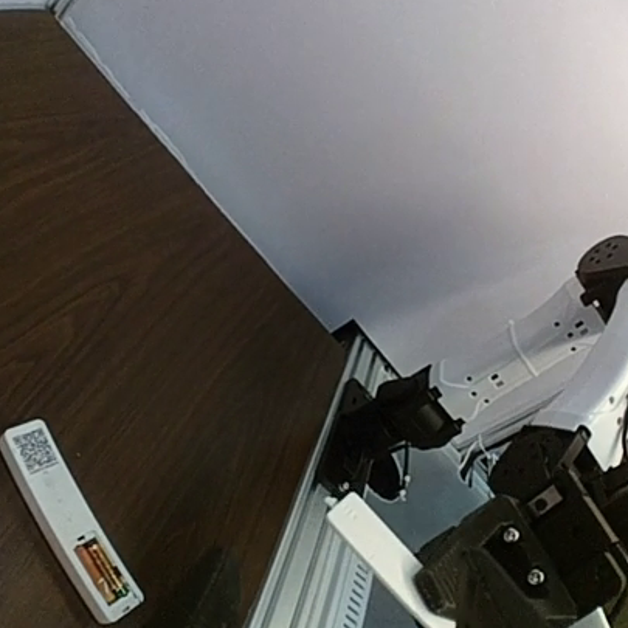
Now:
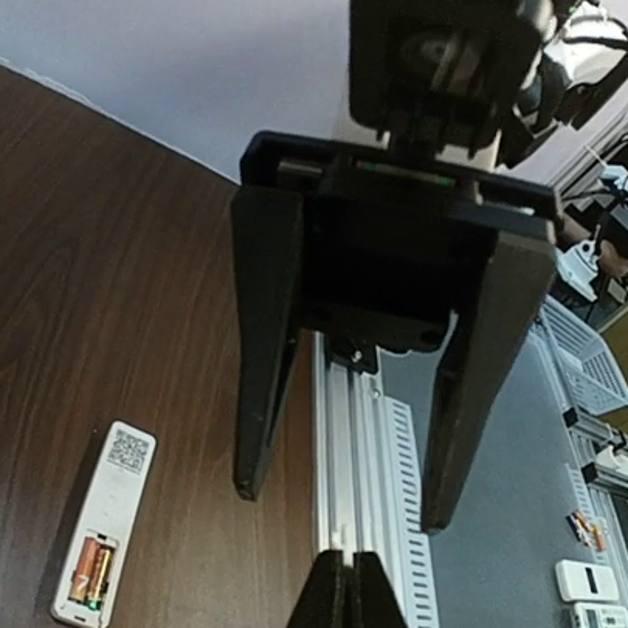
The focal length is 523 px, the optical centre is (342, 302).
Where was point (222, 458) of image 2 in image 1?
[185, 528]
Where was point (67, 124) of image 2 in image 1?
[159, 175]
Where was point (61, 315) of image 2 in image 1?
[89, 340]
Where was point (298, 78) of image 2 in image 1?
[379, 213]
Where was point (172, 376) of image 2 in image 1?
[168, 437]
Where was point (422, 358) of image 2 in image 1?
[405, 511]
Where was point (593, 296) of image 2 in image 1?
hidden
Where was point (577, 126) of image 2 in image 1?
hidden
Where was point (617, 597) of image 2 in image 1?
out of view
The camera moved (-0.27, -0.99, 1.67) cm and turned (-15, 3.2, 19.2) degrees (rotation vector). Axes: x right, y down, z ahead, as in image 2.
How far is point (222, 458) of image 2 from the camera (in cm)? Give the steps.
Match in image 1: (185, 528)
Lens distortion: too large to triangulate
Depth by eye ≈ 40.9 cm
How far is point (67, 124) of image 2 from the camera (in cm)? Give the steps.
Match in image 1: (159, 175)
Lens distortion: too large to triangulate
Depth by eye ≈ 55.3 cm
